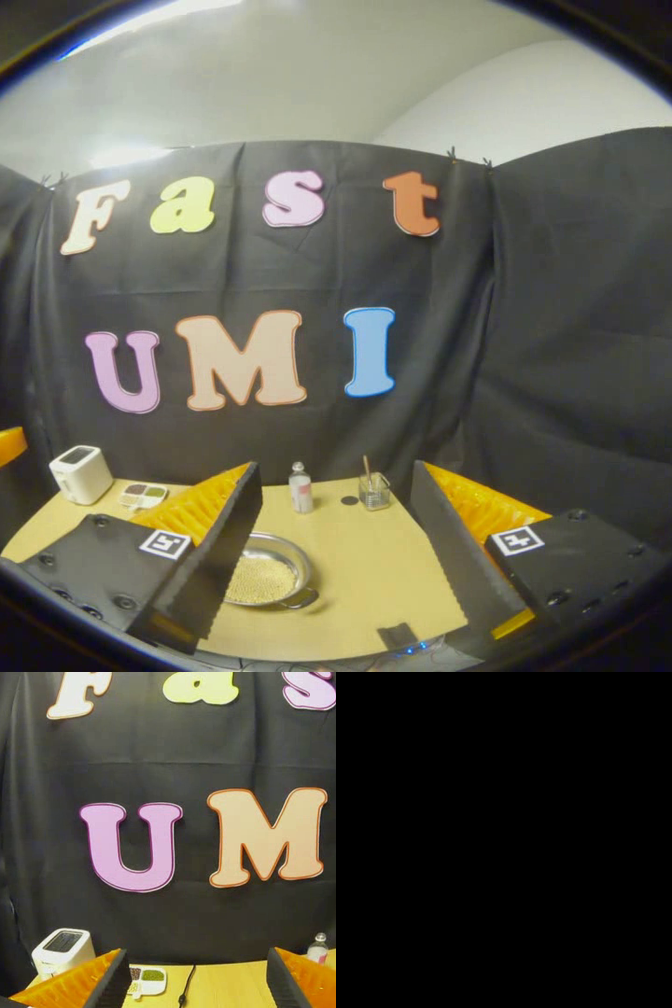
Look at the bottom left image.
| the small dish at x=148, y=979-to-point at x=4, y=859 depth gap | 120 mm |
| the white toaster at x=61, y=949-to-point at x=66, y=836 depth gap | 158 mm |
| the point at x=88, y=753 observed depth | 794 mm |
